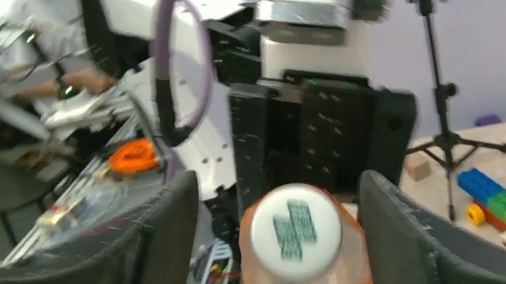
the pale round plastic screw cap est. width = 2.9 cm
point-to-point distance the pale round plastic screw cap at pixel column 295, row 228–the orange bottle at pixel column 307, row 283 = 1.6 cm
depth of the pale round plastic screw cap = 12.8 cm
